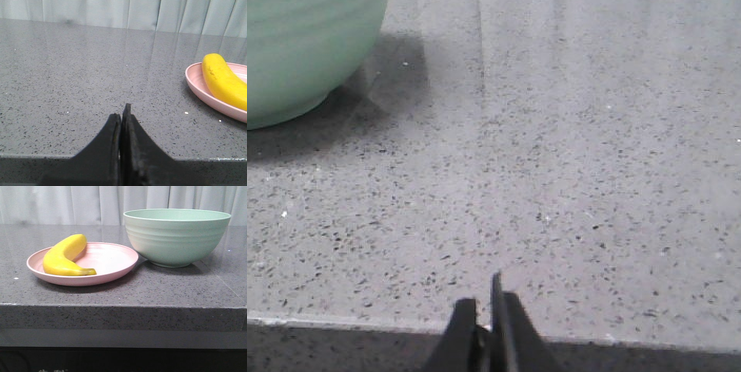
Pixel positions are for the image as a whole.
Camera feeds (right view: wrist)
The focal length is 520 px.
The image puts the bowl at pixel (262, 44) at a depth of 230 mm.
The image puts point (279, 332) at a depth of 179 mm.
The image puts point (708, 116) at a depth of 284 mm.
The image puts point (715, 72) at a depth of 330 mm.
The image puts point (367, 295) at a depth of 187 mm.
The image puts point (515, 349) at a depth of 88 mm.
Point (658, 136) sits 270 mm from the camera.
